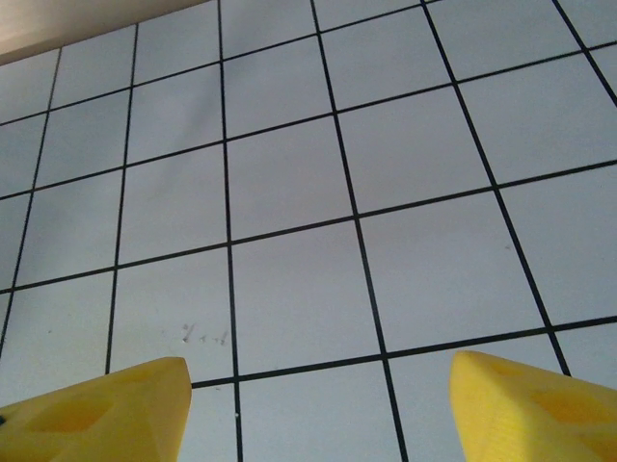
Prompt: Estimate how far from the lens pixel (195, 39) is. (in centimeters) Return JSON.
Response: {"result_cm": 40.0}

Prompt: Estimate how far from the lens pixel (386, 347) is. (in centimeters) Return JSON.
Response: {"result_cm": 24.3}

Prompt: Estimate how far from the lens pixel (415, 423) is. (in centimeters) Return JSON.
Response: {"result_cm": 22.2}

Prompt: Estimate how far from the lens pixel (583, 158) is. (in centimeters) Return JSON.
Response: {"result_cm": 26.3}

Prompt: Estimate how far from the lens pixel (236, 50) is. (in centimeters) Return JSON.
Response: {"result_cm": 38.0}

